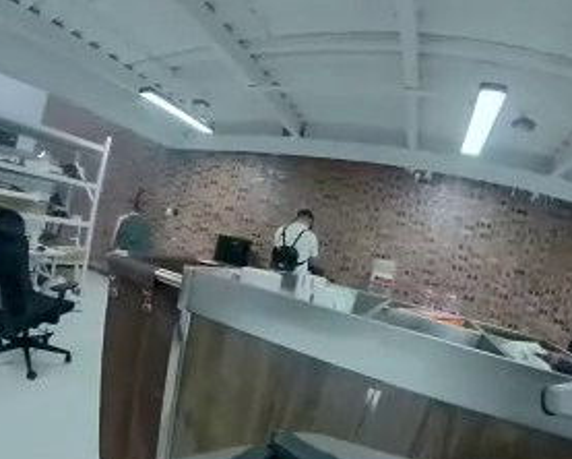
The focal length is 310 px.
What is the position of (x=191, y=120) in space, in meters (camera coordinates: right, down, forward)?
(-1.112, -1.318, 3.621)

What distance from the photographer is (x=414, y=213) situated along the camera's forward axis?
11.812ft

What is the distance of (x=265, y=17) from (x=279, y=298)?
8.439 ft

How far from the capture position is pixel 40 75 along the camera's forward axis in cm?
272.9

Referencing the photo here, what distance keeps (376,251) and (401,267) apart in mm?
350

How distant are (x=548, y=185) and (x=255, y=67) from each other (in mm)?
3443

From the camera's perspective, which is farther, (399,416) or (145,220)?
(145,220)

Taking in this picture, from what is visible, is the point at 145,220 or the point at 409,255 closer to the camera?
the point at 409,255

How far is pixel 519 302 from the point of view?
3022 millimetres

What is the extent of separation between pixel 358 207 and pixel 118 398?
3.516m

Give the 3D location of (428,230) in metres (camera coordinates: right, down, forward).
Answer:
(1.657, -0.020, 3.514)

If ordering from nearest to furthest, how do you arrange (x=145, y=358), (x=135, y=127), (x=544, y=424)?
(x=544, y=424) → (x=145, y=358) → (x=135, y=127)

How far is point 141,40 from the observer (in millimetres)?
2734

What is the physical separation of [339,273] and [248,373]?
11.087ft

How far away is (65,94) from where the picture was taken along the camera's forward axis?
3.062 meters

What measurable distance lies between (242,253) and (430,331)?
3369 millimetres

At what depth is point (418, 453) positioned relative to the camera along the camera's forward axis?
34.9 centimetres

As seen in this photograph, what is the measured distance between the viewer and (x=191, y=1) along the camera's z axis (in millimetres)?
2071

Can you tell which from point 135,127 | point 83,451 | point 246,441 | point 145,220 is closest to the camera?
point 246,441

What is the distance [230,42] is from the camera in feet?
8.458

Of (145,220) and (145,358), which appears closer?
(145,358)

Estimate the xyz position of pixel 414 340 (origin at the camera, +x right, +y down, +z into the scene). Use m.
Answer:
(0.169, 0.140, 0.376)

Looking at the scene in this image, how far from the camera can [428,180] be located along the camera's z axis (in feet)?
11.862
